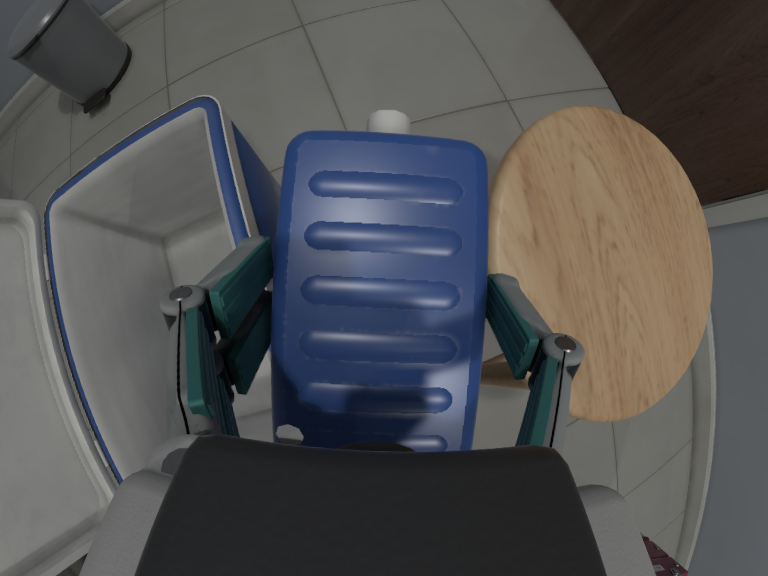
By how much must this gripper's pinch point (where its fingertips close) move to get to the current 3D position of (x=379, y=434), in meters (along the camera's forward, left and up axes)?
(-0.004, 0.000, -0.057)

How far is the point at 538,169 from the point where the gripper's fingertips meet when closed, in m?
0.177

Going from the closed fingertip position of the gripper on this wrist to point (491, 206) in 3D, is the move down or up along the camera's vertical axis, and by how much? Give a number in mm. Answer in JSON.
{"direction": "up", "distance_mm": 63}

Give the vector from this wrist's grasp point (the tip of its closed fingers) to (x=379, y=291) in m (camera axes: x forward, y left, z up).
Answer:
(-0.004, 0.000, 0.003)

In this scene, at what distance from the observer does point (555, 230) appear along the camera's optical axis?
0.223 meters

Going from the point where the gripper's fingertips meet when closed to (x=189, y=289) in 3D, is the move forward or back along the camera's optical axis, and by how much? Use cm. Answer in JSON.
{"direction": "back", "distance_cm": 4.6}

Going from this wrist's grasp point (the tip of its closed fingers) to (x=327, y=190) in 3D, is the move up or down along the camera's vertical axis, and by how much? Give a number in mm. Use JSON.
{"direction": "up", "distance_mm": 44}

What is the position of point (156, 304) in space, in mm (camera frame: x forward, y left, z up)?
(533, 441, -32)

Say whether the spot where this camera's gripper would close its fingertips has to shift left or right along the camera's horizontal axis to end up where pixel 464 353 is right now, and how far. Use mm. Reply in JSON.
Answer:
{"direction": "right", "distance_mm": 35}

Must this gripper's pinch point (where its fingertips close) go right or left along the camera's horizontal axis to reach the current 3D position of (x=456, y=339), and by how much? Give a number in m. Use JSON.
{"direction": "right", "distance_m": 0.031}

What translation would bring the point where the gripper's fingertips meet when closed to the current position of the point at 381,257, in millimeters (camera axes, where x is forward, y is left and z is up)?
(-3, -1, 17)

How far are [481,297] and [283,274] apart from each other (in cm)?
8.1

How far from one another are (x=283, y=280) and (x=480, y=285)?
80 millimetres

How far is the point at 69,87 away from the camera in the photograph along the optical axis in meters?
0.502

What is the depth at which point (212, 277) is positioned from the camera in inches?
3.75

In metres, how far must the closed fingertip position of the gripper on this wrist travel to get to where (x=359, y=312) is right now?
0.010

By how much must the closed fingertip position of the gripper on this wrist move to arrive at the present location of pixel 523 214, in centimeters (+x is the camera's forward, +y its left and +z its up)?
(8.8, -10.3, 5.8)

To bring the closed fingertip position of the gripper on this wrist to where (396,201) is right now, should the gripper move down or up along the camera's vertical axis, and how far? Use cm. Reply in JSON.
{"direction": "up", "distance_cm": 4.0}

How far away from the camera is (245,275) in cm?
10.7

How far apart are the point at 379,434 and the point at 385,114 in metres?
0.141
